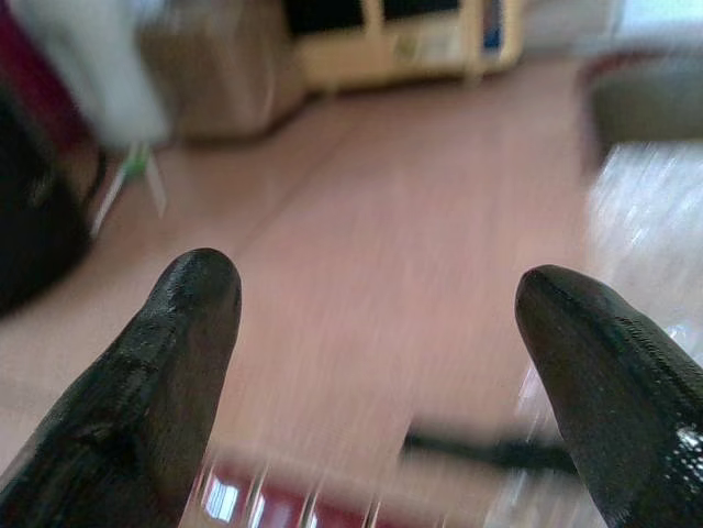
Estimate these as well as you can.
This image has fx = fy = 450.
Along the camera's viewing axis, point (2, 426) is 198 mm out.
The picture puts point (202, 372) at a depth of 77 mm.
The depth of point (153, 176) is 383 mm.
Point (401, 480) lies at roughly 143 mm from the camera.
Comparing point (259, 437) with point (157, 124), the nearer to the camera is point (259, 437).
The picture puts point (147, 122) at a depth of 435 mm.
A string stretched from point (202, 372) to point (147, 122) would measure 428 mm.
